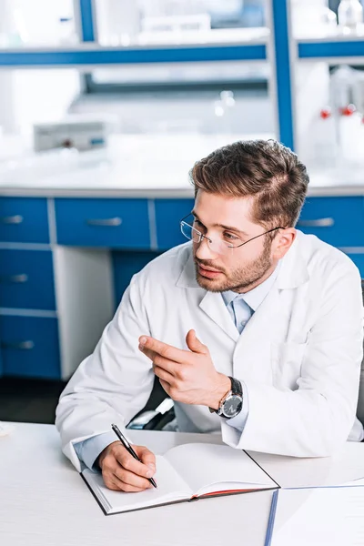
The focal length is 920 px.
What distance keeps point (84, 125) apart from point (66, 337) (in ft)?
3.27

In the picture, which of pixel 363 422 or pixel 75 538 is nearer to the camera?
pixel 75 538

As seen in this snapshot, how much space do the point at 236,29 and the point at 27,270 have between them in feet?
4.10

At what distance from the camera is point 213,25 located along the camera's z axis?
12.0 ft

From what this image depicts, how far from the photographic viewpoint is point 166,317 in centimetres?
189

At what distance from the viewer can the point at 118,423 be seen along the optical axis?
1.72m

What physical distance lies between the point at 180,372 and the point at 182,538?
258 millimetres

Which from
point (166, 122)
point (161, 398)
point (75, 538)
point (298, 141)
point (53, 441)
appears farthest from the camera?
point (166, 122)

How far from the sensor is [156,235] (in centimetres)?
342

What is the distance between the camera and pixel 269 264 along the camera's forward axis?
5.94 feet

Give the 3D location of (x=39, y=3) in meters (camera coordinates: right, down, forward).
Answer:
(-0.61, -1.15, 3.92)

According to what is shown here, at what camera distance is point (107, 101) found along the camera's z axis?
4441 mm

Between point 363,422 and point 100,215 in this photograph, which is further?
point 100,215

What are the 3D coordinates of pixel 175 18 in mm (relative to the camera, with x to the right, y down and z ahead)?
(-27, -1010, 3666)

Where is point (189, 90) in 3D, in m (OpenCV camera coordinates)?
(0.04, -0.86, 4.34)

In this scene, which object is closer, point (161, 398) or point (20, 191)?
point (161, 398)

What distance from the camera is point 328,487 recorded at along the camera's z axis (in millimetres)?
1464

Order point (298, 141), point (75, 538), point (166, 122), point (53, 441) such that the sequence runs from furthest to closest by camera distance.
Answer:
point (166, 122), point (298, 141), point (53, 441), point (75, 538)

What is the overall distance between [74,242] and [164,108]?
1100 mm

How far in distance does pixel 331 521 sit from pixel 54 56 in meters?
2.78

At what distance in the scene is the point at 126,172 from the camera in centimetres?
367

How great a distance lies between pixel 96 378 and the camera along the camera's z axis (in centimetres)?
183

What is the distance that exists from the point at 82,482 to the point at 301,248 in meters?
0.66
